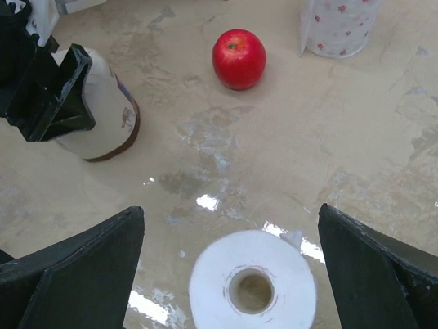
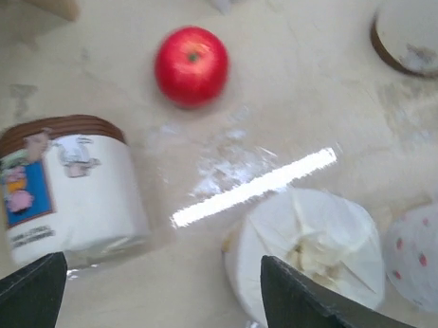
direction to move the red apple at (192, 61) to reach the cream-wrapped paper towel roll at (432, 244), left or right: right
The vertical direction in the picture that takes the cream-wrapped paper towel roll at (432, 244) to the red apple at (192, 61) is up.
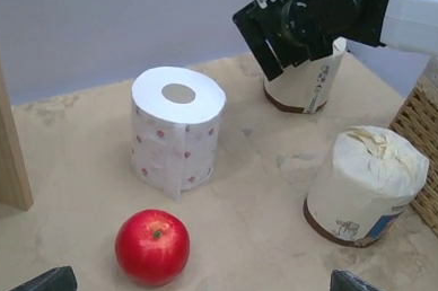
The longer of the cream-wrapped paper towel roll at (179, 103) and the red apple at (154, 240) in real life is the cream-wrapped paper towel roll.
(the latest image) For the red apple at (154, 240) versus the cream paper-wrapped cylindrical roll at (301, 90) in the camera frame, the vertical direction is down.
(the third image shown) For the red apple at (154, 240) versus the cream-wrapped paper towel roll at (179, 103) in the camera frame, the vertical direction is down.
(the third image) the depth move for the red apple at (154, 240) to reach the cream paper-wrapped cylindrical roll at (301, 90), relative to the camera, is farther
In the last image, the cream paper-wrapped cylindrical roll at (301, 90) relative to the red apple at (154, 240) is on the right.
